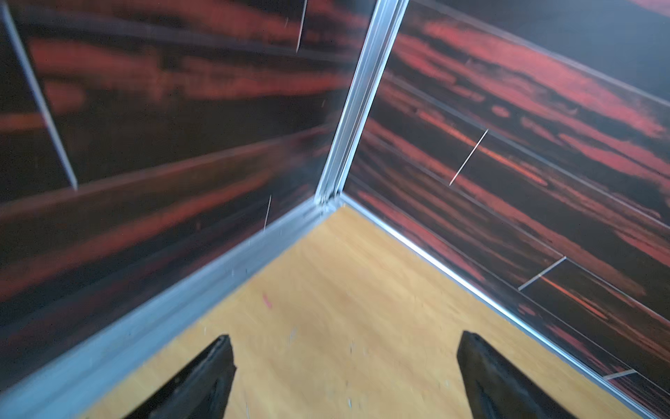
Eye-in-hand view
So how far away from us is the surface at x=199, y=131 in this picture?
about 9.2 in
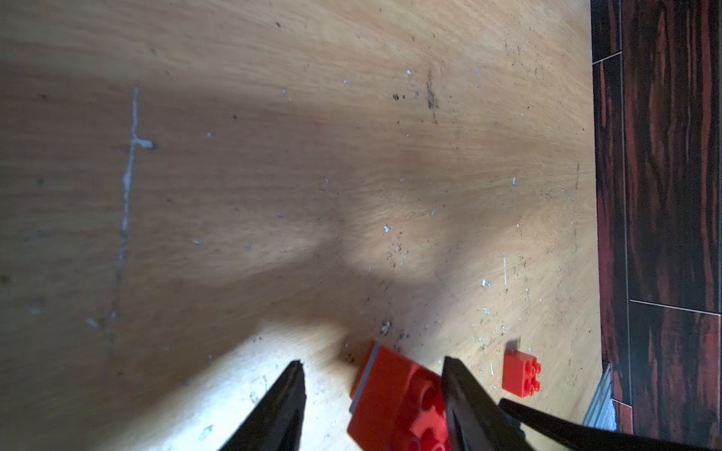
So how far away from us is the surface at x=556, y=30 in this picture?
about 13.9 in
